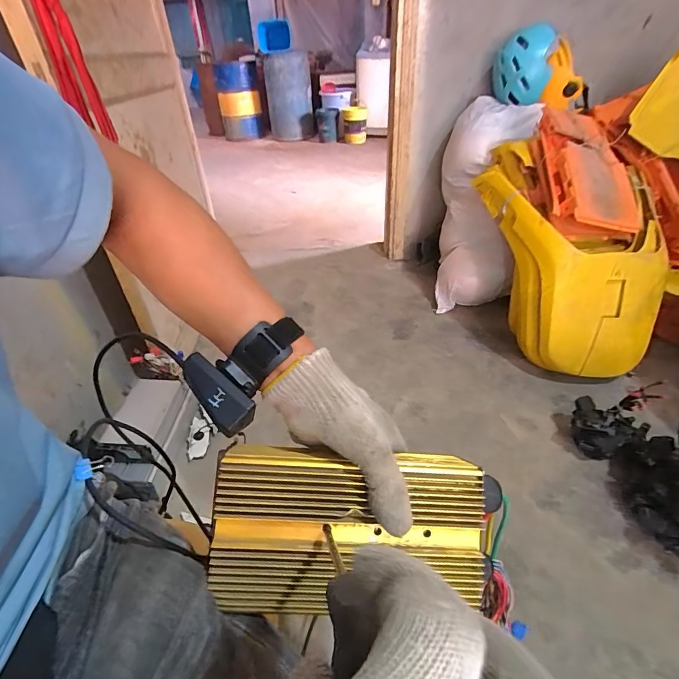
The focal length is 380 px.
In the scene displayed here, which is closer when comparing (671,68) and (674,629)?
(674,629)

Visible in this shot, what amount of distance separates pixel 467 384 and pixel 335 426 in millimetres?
924

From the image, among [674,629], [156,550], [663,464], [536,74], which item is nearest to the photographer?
[156,550]

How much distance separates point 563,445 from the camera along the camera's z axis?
38.10 inches

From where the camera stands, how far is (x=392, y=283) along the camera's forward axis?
1.63 metres

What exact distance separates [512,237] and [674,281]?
1.820 ft

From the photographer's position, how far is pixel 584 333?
1.07 metres

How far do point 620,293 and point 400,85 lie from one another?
1.11 metres

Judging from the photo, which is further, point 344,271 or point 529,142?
point 344,271

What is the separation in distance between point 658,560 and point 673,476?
164 mm

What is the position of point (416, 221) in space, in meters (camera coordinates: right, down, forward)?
(0.339, -0.519, 1.723)

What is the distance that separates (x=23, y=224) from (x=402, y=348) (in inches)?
46.08

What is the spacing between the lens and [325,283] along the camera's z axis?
162.3cm

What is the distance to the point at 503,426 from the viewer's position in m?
1.01

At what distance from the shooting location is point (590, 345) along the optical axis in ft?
3.55

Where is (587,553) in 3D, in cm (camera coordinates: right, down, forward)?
(48.3, 41.7, 75.2)

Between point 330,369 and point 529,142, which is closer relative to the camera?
point 330,369

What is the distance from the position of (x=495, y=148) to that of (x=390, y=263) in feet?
2.01

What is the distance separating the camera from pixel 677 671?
60.6 centimetres

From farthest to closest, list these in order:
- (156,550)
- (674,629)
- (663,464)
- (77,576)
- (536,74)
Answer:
(536,74)
(663,464)
(674,629)
(156,550)
(77,576)

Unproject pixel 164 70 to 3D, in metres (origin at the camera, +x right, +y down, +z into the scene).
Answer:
(-0.541, -0.828, 1.193)

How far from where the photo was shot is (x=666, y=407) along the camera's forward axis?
3.667ft

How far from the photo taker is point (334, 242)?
228.2 cm
